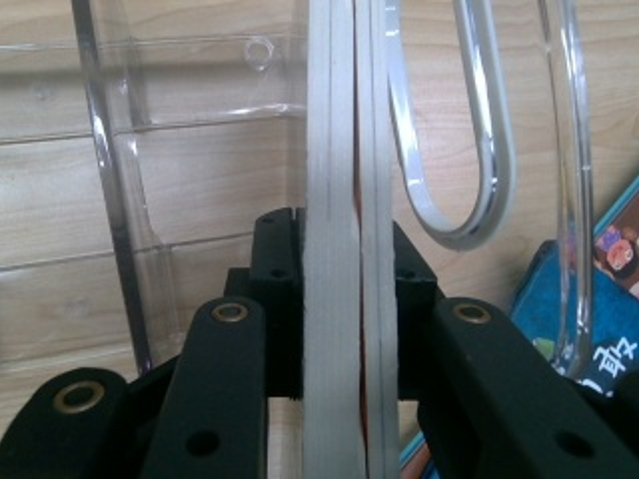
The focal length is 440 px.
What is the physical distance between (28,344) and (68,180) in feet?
0.247

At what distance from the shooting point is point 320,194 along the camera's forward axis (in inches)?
2.92

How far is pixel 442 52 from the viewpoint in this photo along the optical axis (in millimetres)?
245

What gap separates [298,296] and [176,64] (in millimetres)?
167

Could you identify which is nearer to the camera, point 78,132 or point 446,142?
point 78,132

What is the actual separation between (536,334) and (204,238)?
168mm

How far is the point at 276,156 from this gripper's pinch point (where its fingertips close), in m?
0.115

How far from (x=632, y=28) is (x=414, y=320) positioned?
0.302 meters

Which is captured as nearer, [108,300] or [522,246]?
[108,300]

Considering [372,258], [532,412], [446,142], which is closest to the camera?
[532,412]

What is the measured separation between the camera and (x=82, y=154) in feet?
0.621

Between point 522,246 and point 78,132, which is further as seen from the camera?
point 522,246

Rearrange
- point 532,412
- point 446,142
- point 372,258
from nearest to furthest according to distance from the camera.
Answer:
point 532,412
point 372,258
point 446,142

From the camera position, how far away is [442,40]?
0.245 m

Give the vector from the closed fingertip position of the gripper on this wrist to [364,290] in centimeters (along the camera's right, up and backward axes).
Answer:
(0.8, -0.7, 3.7)

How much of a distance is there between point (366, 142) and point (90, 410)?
2.34 inches

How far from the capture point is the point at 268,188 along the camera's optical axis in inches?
8.43

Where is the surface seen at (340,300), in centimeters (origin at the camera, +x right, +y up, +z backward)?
(0.3, -1.0, -7.3)

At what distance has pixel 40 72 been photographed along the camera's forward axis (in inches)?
7.31

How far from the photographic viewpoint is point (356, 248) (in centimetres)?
7.5

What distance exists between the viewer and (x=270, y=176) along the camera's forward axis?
8.45 inches

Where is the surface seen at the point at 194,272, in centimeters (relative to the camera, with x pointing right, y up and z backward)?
(-6.0, -1.6, -20.2)

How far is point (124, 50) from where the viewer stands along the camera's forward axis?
0.196 metres

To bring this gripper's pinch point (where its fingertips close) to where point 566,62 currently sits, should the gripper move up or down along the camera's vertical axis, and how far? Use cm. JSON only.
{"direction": "up", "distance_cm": 3.2}

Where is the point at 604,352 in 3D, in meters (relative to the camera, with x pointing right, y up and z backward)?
(0.144, -0.057, -0.233)

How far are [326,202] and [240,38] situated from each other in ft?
0.564

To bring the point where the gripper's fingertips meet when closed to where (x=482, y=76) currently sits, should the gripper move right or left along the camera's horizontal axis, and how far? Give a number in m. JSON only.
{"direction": "right", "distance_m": 0.035}
